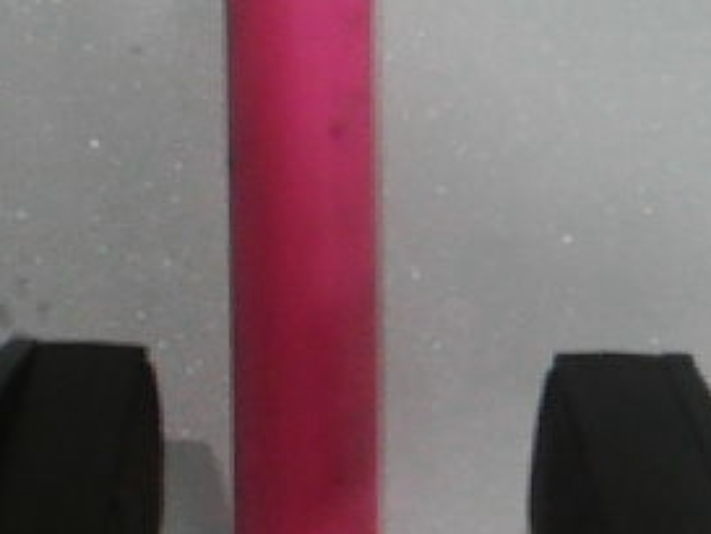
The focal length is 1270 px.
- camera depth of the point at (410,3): 14.3 cm.
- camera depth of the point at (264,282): 13.3 cm.
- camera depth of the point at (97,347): 11.4 cm.
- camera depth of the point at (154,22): 14.4 cm.
